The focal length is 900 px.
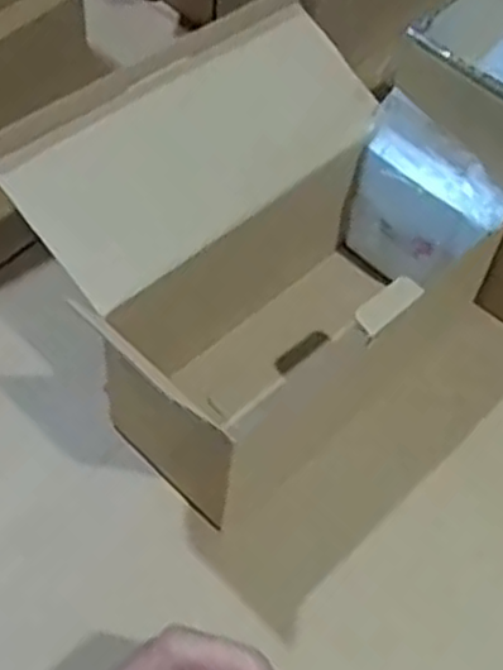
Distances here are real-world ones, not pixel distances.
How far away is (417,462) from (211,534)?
0.119 meters

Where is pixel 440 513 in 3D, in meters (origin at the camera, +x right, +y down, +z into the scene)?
(0.100, 0.094, 0.477)

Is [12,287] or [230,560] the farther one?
[12,287]

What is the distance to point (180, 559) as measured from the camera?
45.7 cm

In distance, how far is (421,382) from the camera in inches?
20.53

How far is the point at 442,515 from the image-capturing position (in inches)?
18.79

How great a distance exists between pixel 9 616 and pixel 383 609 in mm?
186

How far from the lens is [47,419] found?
0.507 metres

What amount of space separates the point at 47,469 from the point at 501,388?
0.263 metres

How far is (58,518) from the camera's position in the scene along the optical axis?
0.479 meters

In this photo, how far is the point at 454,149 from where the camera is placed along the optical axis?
0.489m

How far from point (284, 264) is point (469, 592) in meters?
0.211

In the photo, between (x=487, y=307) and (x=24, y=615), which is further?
(x=487, y=307)

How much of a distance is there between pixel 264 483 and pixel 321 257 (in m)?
0.162

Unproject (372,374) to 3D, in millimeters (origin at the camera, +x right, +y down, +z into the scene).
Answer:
(69, 23, 515)

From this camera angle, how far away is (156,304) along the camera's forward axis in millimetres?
445

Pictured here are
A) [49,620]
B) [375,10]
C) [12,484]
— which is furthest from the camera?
[375,10]

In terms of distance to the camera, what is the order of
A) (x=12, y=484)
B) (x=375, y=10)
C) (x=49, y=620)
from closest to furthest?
(x=49, y=620) → (x=12, y=484) → (x=375, y=10)

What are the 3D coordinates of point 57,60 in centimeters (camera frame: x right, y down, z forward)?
(-12.8, -18.2, 59.0)

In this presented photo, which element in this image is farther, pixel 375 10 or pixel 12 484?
pixel 375 10

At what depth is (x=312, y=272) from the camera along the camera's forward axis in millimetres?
572

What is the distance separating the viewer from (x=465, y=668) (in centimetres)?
43.8

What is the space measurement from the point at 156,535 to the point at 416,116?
26.7cm
